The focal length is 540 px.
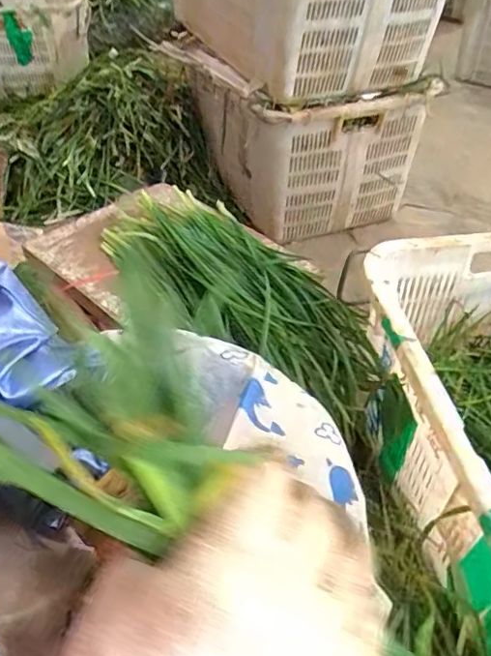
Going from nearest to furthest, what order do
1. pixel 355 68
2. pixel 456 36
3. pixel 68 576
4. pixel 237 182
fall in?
pixel 68 576, pixel 355 68, pixel 237 182, pixel 456 36

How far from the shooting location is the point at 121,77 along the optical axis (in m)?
1.41

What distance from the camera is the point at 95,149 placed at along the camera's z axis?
1393 mm

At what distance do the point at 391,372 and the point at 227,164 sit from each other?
86.5 centimetres

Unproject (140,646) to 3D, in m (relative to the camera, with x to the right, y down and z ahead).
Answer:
(-0.034, 0.104, 0.178)

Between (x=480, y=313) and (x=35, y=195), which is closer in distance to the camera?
(x=480, y=313)

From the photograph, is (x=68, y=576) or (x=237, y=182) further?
(x=237, y=182)

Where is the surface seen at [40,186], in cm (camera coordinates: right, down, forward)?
(-52.7, -36.4, 138.6)

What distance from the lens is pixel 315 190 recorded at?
1.22 metres

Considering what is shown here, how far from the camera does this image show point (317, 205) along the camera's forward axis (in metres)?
1.25

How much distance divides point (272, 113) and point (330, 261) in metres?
0.42

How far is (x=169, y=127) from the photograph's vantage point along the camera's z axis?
1.41 meters

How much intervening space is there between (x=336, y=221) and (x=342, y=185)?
0.12 meters

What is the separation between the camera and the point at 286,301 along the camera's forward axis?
0.78m

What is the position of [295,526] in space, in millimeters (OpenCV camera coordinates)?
(19, 77, 213)

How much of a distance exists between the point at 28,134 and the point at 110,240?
763mm

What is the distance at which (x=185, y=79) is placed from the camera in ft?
4.77

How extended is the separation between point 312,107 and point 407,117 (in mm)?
221

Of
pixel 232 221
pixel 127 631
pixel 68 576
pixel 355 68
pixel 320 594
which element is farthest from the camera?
pixel 355 68

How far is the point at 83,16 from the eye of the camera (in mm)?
1811

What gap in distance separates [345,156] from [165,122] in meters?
0.50

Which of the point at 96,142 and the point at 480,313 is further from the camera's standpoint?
the point at 96,142

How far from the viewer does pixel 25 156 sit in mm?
1398
